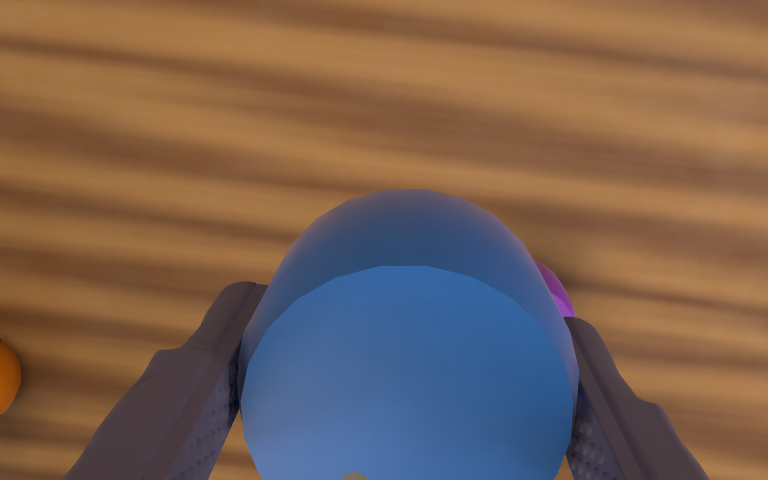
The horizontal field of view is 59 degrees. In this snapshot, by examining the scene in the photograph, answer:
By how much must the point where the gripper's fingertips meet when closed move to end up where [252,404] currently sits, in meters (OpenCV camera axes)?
(-0.030, 0.008, -0.042)

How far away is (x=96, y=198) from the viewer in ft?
1.391

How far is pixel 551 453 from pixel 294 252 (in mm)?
64

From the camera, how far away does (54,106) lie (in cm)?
40.7

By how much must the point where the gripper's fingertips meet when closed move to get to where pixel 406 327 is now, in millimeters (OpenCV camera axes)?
(-1, -7, -48)

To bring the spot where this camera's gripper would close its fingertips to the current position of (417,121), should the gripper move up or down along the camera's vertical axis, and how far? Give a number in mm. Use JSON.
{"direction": "up", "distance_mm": 92}

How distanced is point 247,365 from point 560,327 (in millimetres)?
58

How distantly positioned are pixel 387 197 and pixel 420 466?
0.055 meters

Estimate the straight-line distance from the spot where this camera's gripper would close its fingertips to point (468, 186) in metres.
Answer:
0.254

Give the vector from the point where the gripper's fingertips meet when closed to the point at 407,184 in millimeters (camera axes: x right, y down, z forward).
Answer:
(9, -56, 246)

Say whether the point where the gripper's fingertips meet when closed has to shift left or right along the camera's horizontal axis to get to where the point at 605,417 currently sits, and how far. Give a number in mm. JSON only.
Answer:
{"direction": "right", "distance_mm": 34}

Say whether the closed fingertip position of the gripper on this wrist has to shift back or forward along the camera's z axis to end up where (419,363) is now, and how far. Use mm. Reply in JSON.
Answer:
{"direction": "back", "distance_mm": 46}

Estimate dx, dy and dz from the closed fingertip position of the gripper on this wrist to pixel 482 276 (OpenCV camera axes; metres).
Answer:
(0.012, -0.016, -0.050)

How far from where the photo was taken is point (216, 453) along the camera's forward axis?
0.409 ft

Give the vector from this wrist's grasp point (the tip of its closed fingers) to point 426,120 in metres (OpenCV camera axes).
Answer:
(0.020, -0.093, 0.233)

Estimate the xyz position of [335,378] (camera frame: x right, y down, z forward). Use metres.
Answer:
(-0.009, 0.025, 0.123)

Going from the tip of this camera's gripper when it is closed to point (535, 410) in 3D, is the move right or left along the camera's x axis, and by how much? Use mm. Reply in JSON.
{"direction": "right", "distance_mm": 22}

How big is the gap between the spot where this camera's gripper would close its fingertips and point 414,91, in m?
0.253

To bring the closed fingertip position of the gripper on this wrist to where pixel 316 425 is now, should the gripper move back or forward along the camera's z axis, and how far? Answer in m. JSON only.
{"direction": "back", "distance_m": 0.041}

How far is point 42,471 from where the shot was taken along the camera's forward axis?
19.21 inches
